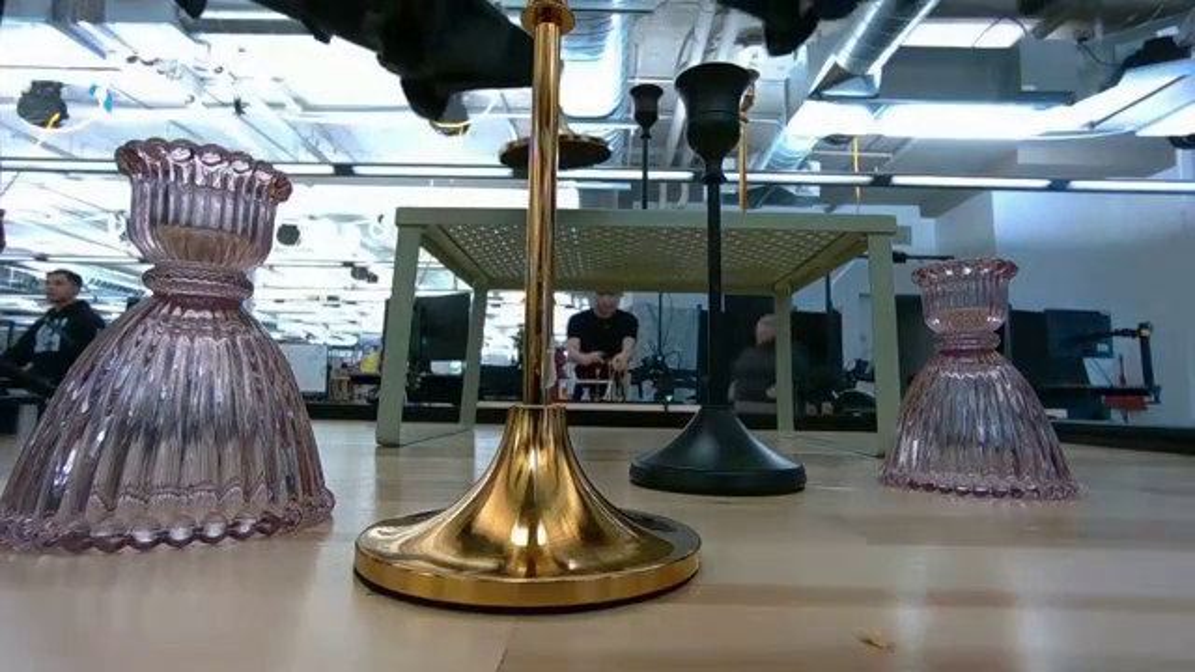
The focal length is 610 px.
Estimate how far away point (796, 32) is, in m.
0.406
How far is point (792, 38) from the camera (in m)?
0.406
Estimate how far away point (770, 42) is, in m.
0.437
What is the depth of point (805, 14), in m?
0.405
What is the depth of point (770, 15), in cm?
37.1
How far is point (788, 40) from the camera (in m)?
0.408
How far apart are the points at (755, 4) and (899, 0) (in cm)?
9.3
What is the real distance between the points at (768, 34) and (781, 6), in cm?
7.5
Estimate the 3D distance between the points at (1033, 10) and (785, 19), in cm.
14.2
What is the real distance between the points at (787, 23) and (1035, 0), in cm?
13.9
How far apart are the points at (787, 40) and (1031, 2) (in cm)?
13.7
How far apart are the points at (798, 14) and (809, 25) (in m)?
0.015
